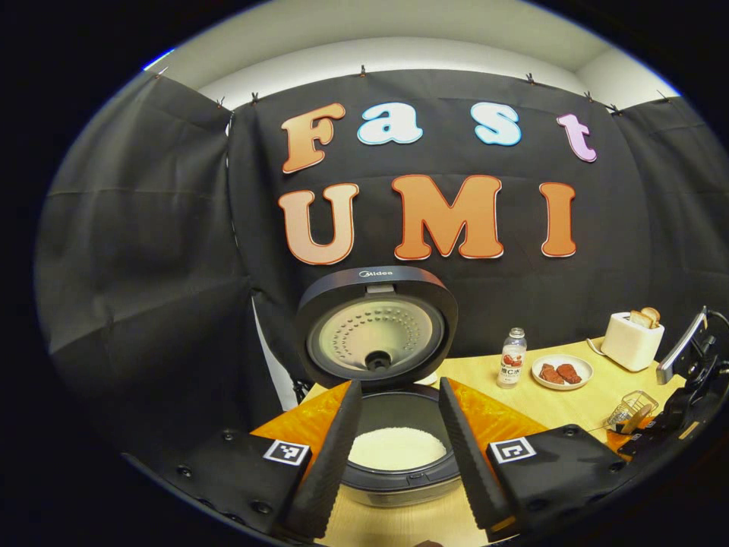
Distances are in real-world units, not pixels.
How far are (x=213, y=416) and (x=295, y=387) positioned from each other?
1.981 ft

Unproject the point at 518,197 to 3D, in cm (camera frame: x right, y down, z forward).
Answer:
(48.5, -28.4, 62.9)

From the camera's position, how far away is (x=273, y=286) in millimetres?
1047

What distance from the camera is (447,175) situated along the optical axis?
0.701m

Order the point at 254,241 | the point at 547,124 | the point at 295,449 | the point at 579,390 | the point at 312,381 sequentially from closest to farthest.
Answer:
the point at 295,449 → the point at 579,390 → the point at 547,124 → the point at 254,241 → the point at 312,381

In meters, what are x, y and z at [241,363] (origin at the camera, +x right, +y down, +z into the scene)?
(-0.559, 0.446, 0.918)

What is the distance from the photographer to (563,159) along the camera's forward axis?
546 mm

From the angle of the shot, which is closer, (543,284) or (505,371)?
(505,371)

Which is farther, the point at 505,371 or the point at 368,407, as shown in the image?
the point at 505,371

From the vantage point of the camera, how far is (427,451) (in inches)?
12.95

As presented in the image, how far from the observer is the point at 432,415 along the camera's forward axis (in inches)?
14.17

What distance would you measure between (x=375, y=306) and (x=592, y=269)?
86.8 cm

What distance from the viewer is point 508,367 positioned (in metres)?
0.499

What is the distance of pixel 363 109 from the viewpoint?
747 millimetres

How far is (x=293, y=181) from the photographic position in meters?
0.880

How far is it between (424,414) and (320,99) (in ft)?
4.154

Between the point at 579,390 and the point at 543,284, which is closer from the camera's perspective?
the point at 579,390

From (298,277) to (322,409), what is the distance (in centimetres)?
92.8

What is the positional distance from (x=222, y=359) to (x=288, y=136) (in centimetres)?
107.3

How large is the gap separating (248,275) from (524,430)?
3.731ft

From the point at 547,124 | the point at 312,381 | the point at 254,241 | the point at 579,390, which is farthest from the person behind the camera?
the point at 312,381

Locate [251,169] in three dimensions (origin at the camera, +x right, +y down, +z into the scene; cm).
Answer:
(-52.7, -53.2, 92.8)

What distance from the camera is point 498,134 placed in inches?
24.04
